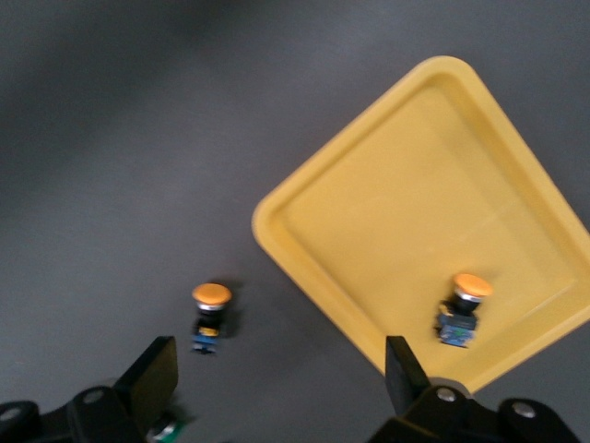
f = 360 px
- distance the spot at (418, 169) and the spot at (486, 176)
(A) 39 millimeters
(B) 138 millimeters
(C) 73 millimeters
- C
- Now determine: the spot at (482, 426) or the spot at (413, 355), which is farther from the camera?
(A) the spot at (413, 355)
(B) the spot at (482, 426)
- A
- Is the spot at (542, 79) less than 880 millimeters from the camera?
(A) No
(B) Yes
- B
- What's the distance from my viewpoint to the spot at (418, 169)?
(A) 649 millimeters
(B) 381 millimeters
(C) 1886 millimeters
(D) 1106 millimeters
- B
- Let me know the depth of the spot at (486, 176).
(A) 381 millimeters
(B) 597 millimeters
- A
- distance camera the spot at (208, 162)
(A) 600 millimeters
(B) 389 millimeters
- B
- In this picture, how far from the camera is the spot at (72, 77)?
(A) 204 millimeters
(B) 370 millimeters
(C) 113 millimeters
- B
